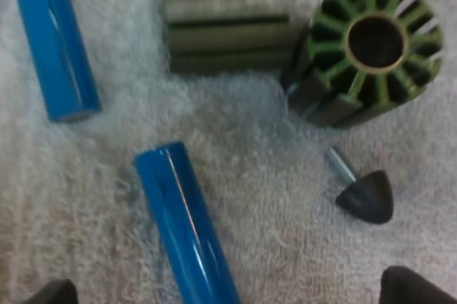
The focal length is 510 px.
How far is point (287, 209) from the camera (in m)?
0.180
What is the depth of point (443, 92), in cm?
18.9
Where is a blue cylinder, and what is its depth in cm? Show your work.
Position in the image: (203, 276)
Opposite edges: (166, 251), (215, 234)
Span in pixels = sqrt((215 - 166)^2 + (251 - 234)^2) = 52 px
Actual span ≈ 1.7 cm
Distance = focal length * actual span / span in pixels = 510 * 1.7 / 52 = 16.7 cm
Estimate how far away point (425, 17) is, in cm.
15.2
